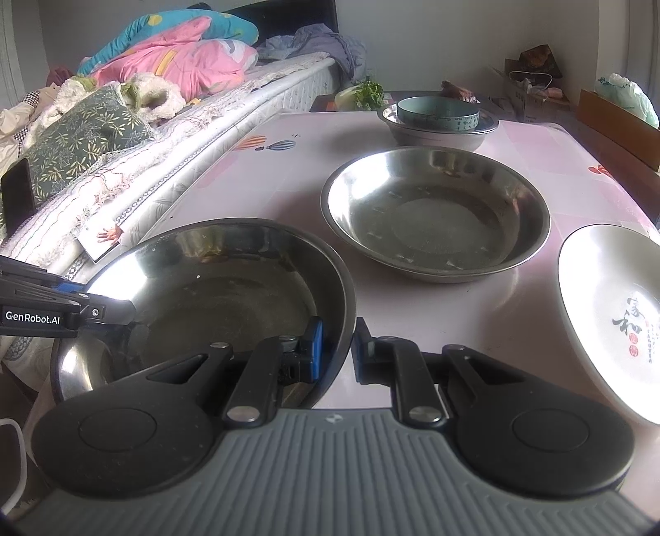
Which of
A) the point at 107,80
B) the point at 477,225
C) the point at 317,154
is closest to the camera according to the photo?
the point at 477,225

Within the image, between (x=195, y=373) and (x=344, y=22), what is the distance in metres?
2.005

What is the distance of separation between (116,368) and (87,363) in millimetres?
20

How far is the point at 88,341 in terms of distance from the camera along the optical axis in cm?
13.8

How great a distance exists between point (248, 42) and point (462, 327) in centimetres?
140.7

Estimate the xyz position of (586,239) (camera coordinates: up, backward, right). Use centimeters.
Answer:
(1.0, -18.8, 20.4)

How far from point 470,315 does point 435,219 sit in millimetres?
107

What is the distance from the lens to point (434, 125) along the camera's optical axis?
1.106ft

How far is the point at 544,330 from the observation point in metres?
0.171

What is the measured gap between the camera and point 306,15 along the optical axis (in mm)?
1449

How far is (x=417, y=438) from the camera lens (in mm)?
48

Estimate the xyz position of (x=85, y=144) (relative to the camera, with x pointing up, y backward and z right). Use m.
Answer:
(0.187, -0.382, -0.433)

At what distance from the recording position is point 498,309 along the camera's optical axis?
0.191 metres

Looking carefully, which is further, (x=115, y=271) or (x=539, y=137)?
(x=539, y=137)

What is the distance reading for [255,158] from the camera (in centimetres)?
42.8

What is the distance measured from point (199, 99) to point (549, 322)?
873 mm

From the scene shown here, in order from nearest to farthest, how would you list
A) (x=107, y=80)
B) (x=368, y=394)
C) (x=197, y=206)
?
(x=368, y=394), (x=197, y=206), (x=107, y=80)

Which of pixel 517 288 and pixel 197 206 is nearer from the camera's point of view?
pixel 517 288

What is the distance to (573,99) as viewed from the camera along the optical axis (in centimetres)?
107.5

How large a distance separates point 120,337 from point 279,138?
40.7 cm

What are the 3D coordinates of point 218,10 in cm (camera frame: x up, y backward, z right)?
(161.7, -148.4, -77.5)

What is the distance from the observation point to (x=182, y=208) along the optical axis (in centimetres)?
34.1

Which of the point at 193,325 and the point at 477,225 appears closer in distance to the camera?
the point at 193,325
